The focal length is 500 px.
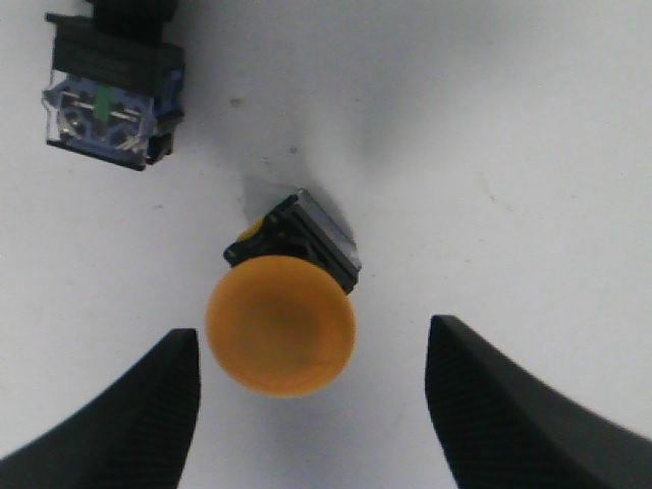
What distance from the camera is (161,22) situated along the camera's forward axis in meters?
0.16

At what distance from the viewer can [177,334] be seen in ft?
0.35

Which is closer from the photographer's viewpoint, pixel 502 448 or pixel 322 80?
pixel 502 448

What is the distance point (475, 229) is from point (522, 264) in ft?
0.08

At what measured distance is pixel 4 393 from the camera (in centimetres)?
22.3

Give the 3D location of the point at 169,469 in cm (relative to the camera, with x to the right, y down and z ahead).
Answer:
(-2.9, 4.5, 9.2)

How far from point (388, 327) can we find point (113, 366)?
0.389 feet

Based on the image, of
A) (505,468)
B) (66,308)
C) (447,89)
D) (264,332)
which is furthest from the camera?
(66,308)

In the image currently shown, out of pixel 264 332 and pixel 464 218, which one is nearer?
pixel 264 332

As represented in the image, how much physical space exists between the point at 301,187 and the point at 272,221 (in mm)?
39

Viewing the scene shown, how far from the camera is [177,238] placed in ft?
0.66

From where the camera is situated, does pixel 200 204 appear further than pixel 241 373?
Yes

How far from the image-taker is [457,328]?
0.11 m

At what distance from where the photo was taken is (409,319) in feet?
0.68

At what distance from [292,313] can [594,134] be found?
13.7cm

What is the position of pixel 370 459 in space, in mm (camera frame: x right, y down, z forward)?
(19, 105, 222)

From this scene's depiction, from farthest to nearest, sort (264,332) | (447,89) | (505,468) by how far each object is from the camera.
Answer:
(447,89), (264,332), (505,468)

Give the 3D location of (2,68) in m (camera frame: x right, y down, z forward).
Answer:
(-0.123, -0.058, 0.191)

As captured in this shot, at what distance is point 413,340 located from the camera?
208 mm

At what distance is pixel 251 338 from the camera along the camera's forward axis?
12.7cm

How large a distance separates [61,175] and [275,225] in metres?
0.10

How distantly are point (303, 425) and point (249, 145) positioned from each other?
123 millimetres

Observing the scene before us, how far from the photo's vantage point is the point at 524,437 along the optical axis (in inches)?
2.89
